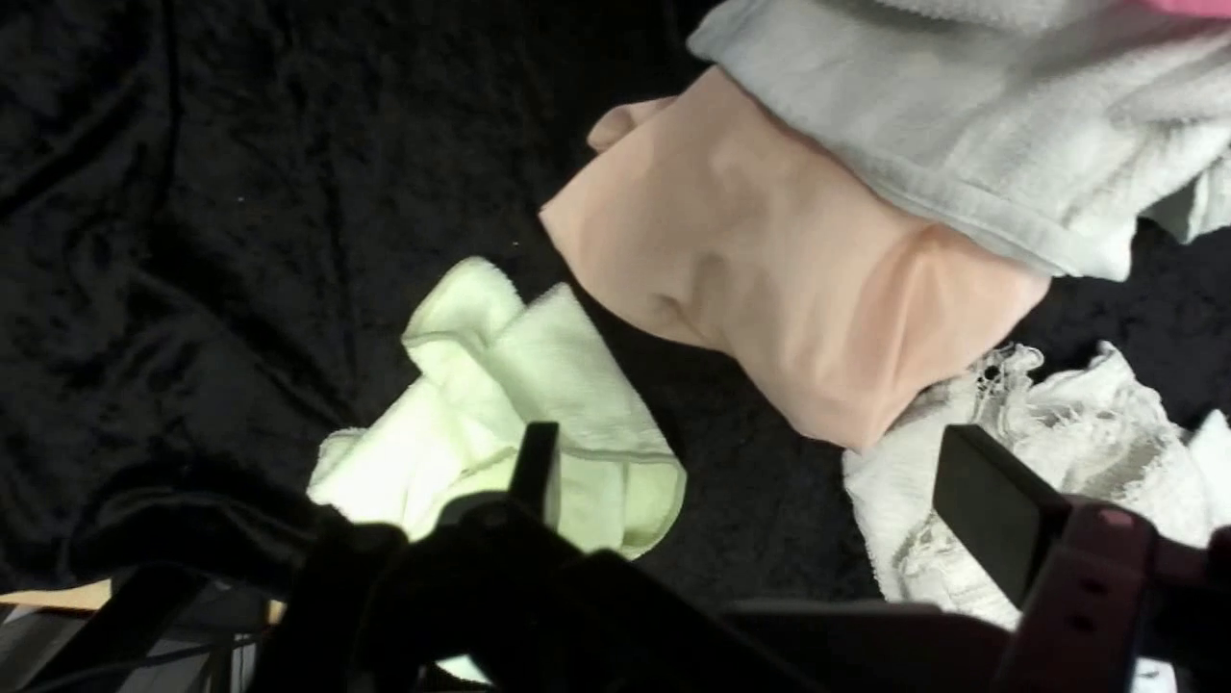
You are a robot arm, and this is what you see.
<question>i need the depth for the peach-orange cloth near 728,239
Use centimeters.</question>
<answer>It's roughly 29.8cm from the lens.</answer>
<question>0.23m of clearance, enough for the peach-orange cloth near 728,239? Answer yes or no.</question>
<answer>Yes</answer>
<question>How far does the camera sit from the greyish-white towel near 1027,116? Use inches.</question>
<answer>Approximately 11.0in.</answer>
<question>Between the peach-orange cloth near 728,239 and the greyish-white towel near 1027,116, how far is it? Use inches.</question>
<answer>I'd say 4.9in.</answer>
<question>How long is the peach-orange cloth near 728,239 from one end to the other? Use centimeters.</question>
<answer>It measures roughly 19.4cm.</answer>
